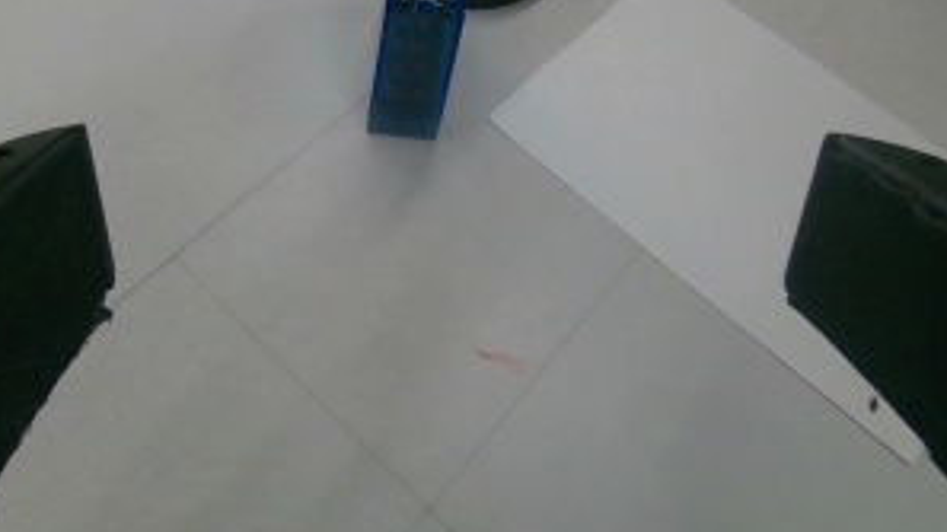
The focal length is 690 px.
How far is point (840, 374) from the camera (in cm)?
19.1
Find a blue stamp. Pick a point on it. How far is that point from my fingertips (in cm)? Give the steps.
Where the fingertips would meet: at (432, 186), depth ≈ 10.8 cm
Blue stamp: at (419, 11), depth ≈ 16.6 cm
Forward = object depth - fingertip depth = 16.6 - 10.8 = 5.8 cm
Right of the fingertips ≈ -0.1 cm
Down from the fingertips ≈ -4.5 cm
Straight-line distance = sqrt(forward^2 + right^2 + down^2) = sqrt(5.8^2 + (-0.1)^2 + (-4.5)^2) = 7.3 cm
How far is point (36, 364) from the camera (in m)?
0.07
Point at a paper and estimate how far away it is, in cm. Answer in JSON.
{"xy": [750, 170], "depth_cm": 21.8}
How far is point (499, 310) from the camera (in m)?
0.19
